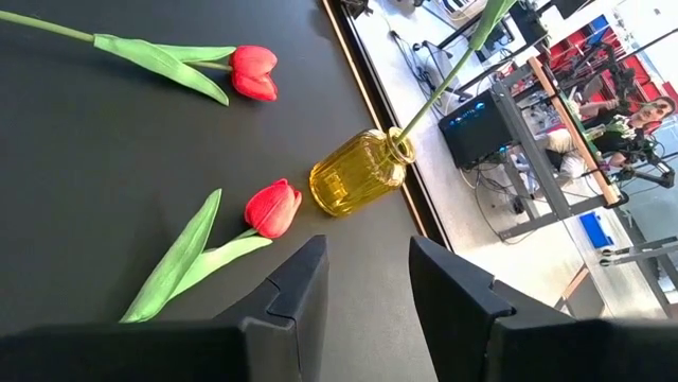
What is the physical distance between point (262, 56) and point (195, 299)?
215 millimetres

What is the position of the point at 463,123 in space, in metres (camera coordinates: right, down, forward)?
(0.971, -0.552, 2.830)

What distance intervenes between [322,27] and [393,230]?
0.31 m

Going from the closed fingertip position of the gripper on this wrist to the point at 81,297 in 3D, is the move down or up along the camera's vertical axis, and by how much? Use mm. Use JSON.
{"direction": "down", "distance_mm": 38}

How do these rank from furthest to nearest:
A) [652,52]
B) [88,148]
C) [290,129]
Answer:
[652,52] → [290,129] → [88,148]

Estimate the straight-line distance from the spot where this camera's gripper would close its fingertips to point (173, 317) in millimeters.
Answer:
160

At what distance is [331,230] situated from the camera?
1.082 ft

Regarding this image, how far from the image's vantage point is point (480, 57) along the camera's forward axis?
13.023ft

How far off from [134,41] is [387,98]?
326mm

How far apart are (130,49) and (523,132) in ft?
9.34

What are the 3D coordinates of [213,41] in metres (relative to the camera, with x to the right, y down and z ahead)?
(-0.127, -0.143, 0.328)

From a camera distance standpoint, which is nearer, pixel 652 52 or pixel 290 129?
pixel 290 129

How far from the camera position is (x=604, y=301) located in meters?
3.88

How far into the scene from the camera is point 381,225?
1.273 feet

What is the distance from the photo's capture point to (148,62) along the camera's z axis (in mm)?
249

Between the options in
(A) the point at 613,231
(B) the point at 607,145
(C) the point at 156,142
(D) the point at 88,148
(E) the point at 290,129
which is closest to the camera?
(D) the point at 88,148

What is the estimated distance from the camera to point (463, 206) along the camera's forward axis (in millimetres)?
2594

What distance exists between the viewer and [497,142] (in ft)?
8.66

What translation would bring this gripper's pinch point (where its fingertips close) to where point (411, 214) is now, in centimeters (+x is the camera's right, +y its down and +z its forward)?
(7.4, 1.2, 33.1)

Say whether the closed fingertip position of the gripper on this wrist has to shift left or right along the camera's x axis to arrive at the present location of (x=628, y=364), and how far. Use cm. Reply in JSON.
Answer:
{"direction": "right", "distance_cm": 2.0}

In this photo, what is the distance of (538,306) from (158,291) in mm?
196

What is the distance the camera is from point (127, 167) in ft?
0.73

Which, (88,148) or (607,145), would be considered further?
(607,145)

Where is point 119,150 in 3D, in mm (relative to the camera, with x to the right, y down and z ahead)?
(-149, -27, 225)

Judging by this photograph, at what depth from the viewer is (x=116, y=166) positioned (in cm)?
22.0

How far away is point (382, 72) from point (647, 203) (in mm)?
3655

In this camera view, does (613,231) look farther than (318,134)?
Yes
